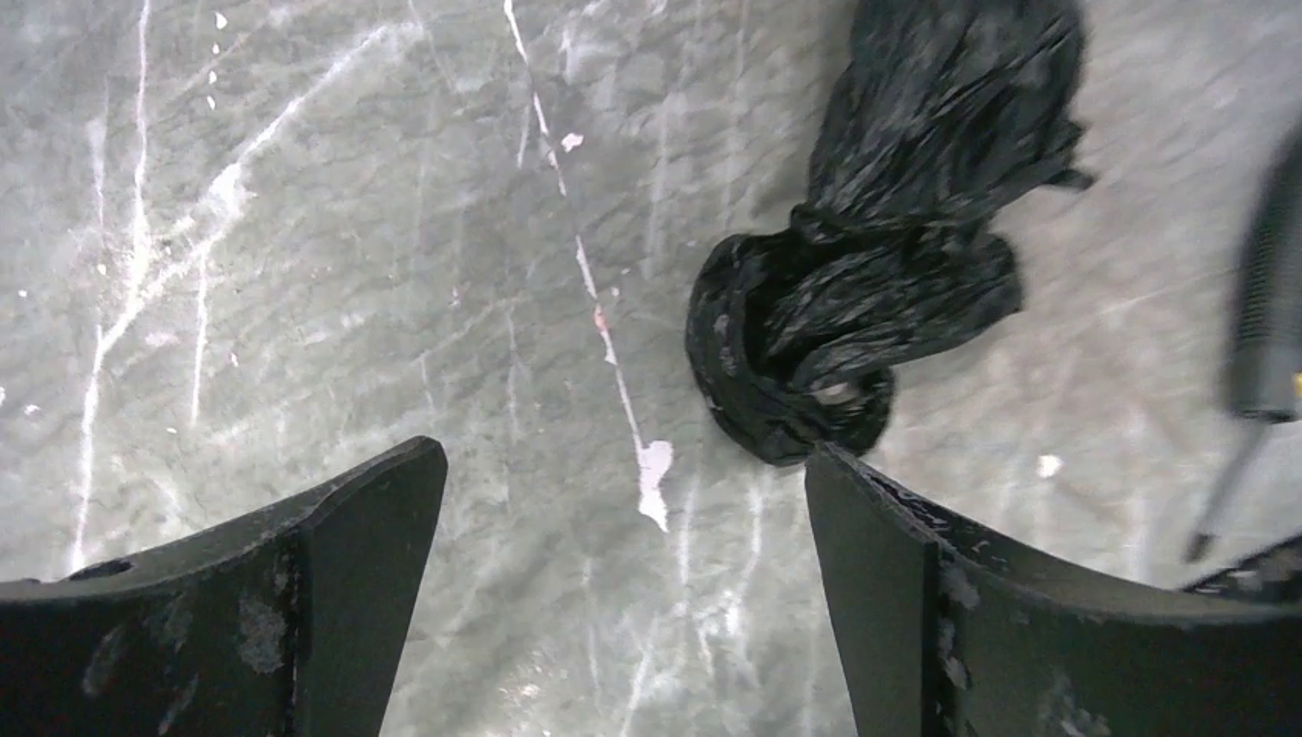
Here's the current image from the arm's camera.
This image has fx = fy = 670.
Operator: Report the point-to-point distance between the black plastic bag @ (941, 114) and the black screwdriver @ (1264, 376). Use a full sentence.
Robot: Measured in 3D, the distance from the black plastic bag @ (941, 114) to the black screwdriver @ (1264, 376) is 213 millimeters.
